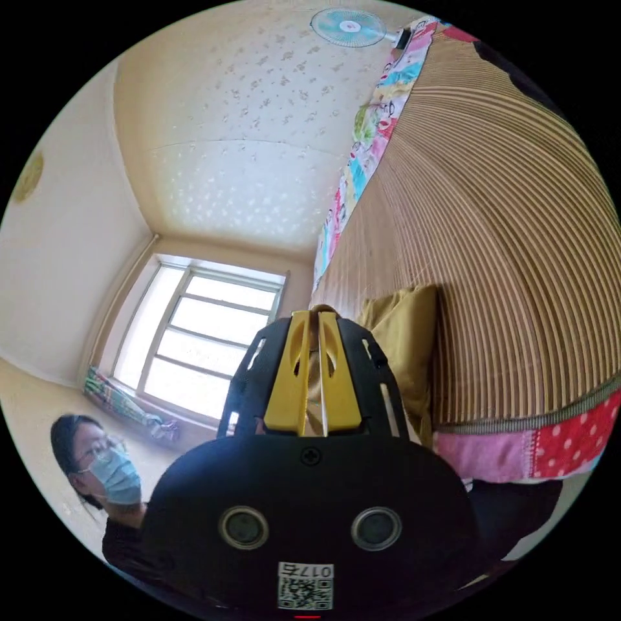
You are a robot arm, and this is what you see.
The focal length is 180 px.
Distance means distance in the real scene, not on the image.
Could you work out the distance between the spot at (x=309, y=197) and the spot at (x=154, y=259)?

approx. 2.493 m

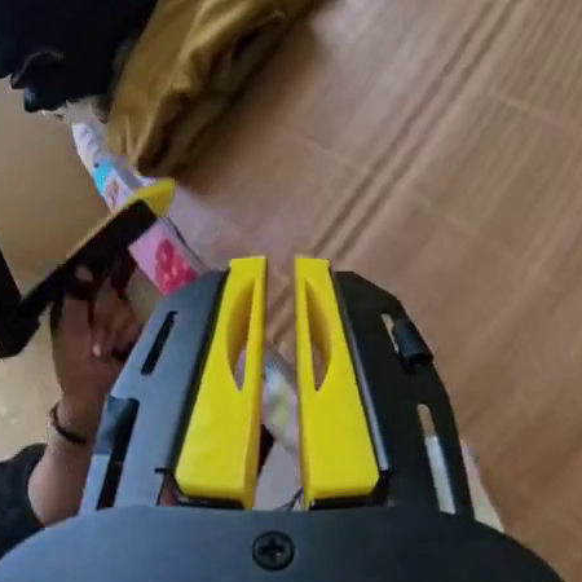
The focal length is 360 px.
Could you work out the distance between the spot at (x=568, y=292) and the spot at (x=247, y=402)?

approx. 0.159 m

